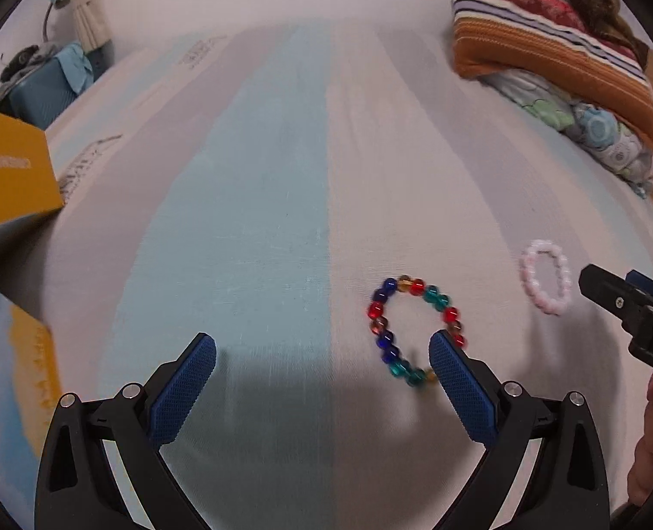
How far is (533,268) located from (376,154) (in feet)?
0.587

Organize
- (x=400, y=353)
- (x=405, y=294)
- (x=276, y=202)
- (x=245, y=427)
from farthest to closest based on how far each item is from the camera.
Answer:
(x=276, y=202) → (x=405, y=294) → (x=400, y=353) → (x=245, y=427)

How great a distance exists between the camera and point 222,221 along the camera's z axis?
187 mm

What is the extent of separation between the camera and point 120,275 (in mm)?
156

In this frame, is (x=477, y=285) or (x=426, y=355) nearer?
(x=426, y=355)

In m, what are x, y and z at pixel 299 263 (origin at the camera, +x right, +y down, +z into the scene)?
(-0.017, -0.001, 0.168)

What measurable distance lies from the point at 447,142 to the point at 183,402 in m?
0.345

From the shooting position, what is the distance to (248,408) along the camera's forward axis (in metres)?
0.118

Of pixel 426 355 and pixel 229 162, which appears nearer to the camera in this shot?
pixel 426 355

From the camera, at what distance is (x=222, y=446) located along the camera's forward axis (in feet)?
0.344

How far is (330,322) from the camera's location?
0.147 meters

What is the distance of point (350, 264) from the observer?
0.555ft

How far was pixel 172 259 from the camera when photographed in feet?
0.545

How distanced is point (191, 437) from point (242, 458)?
30 millimetres

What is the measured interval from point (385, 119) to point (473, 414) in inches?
12.90

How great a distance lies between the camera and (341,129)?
0.892 feet

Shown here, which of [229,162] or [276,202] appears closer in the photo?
[276,202]

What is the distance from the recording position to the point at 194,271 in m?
0.161

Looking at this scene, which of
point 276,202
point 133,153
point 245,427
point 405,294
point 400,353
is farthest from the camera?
point 133,153

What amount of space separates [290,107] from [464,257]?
281 mm

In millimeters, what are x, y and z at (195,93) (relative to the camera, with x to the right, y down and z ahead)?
(-230, -306, 358)

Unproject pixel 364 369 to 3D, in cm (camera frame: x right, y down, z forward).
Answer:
(2.0, 5.5, 13.2)

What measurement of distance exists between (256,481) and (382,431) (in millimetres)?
70
